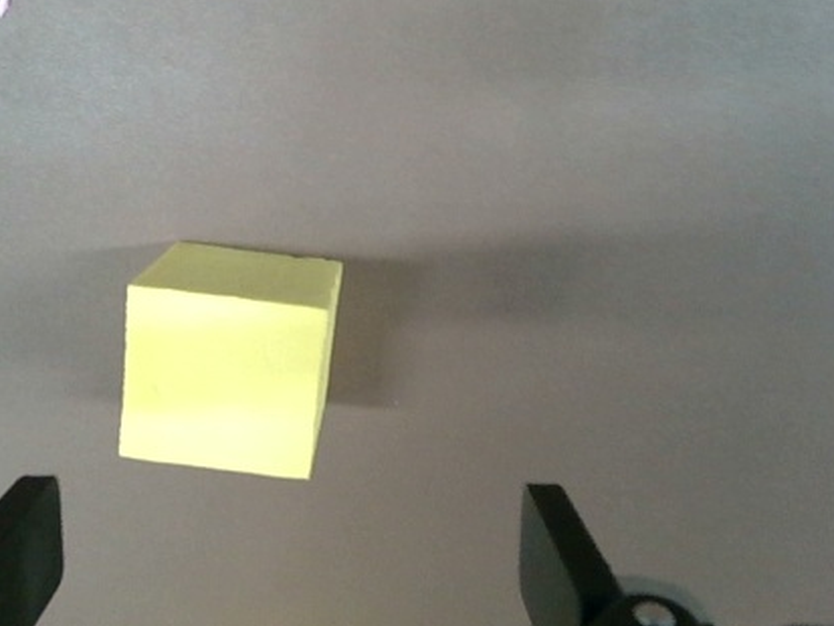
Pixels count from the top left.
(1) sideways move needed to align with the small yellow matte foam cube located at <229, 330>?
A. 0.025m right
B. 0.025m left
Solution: B.
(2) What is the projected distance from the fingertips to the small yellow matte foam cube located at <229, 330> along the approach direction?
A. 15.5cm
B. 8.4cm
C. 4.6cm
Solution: B.
